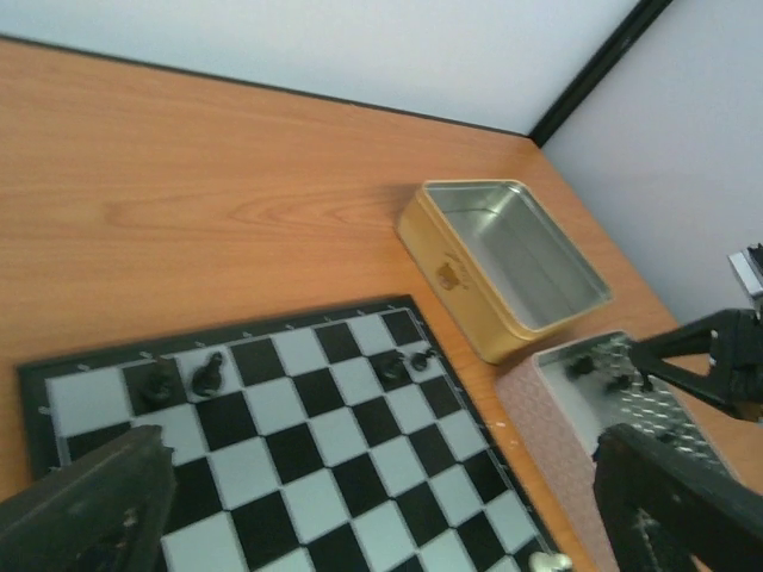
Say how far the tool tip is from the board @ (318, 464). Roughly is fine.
~20 cm.
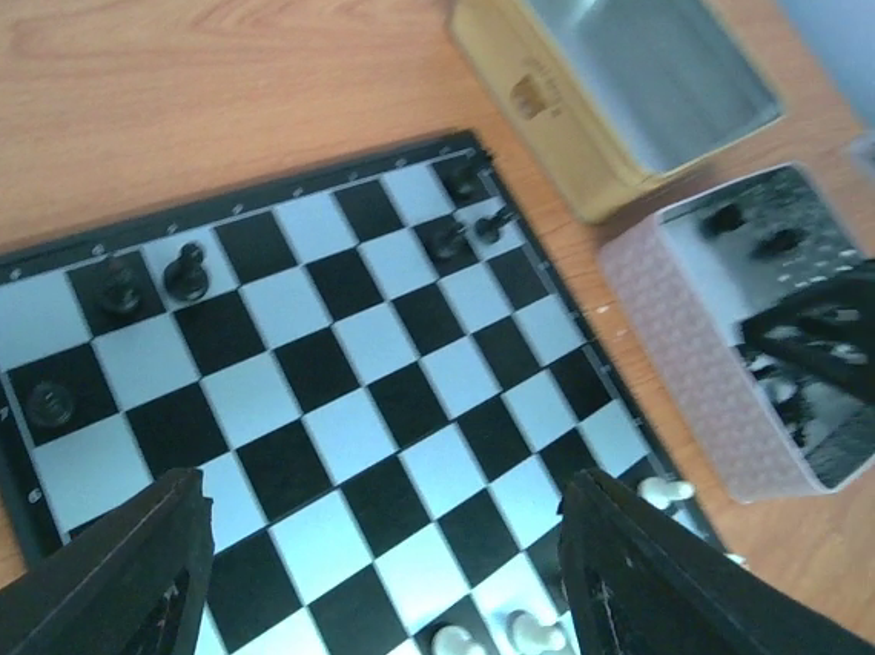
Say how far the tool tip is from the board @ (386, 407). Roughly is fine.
~17 cm.
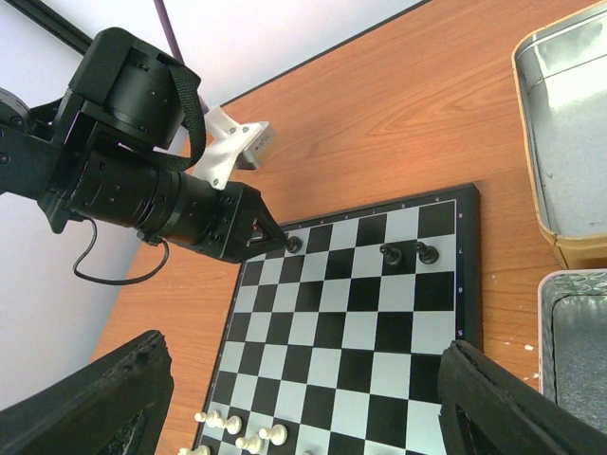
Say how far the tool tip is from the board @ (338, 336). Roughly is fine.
~24 cm.
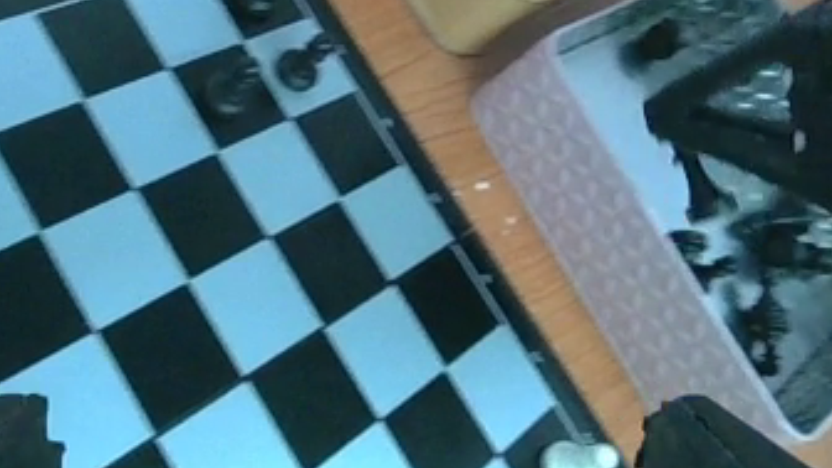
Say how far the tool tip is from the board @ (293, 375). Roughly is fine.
~20 cm.
